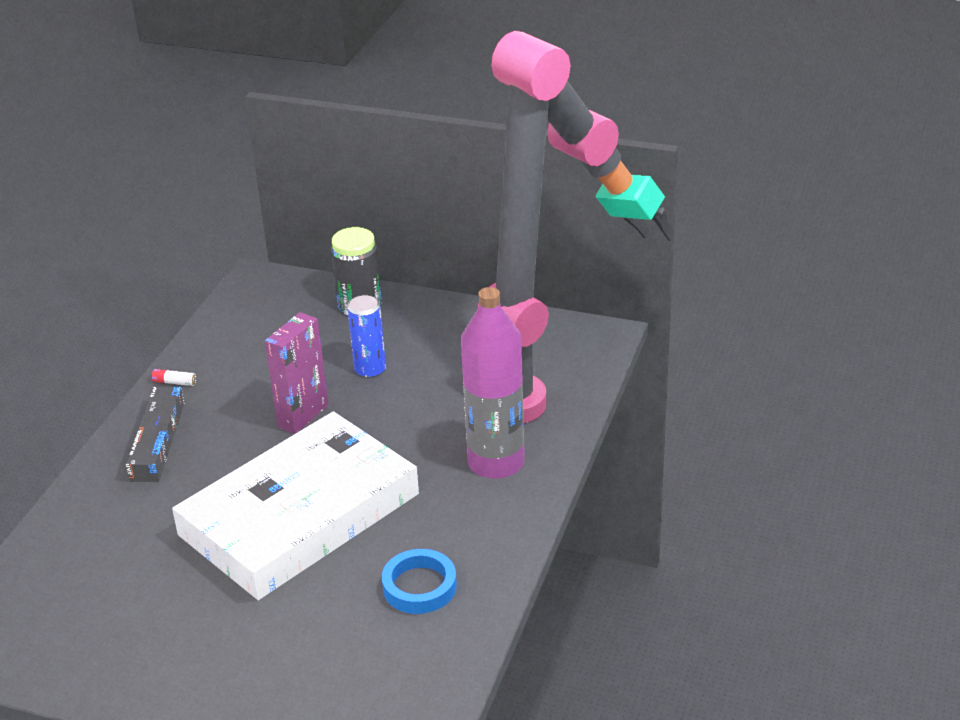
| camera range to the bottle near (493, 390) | 7.3 feet |
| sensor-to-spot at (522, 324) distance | 7.6 feet |
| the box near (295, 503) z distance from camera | 7.2 feet |
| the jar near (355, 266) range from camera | 8.5 feet |
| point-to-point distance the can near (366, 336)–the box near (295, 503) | 1.2 feet |
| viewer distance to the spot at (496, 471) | 7.6 feet |
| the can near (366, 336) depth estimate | 8.1 feet |
